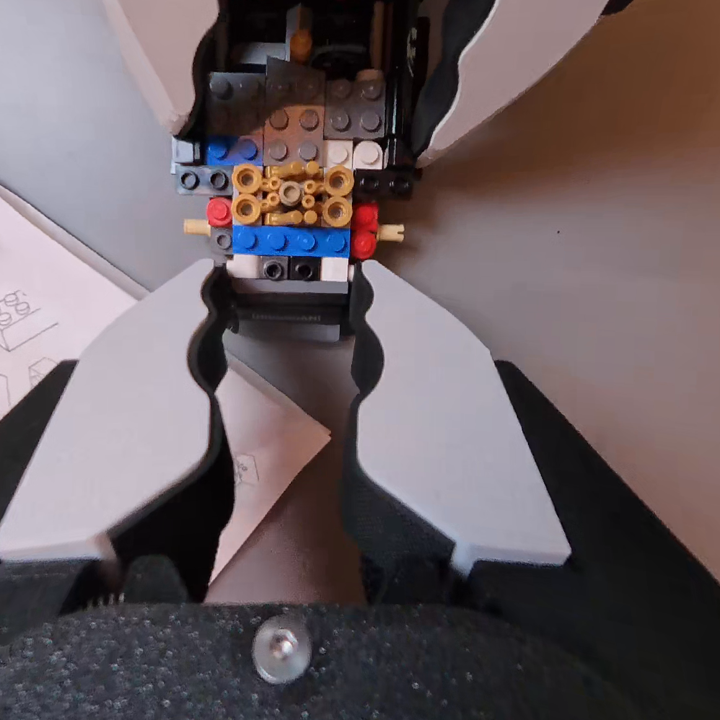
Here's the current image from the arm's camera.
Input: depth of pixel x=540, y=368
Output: Roughly 18.3cm.
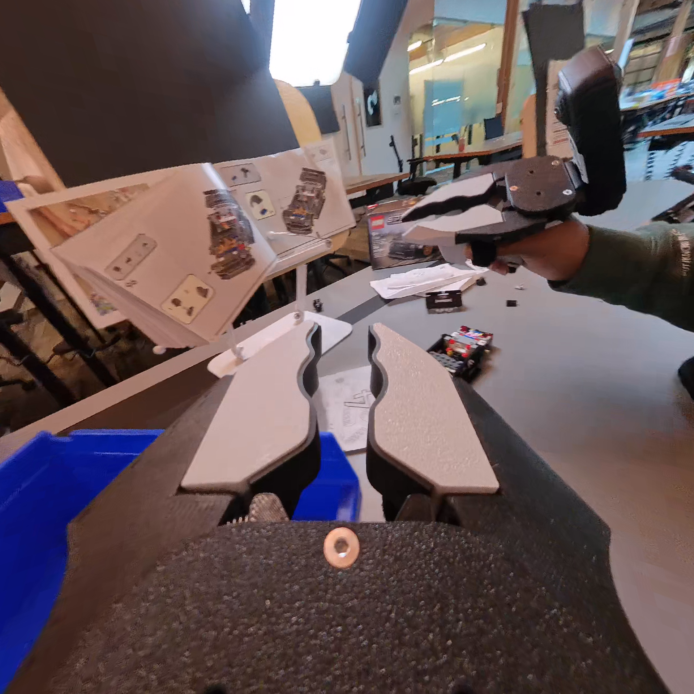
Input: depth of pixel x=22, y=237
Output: Roughly 110.9cm.
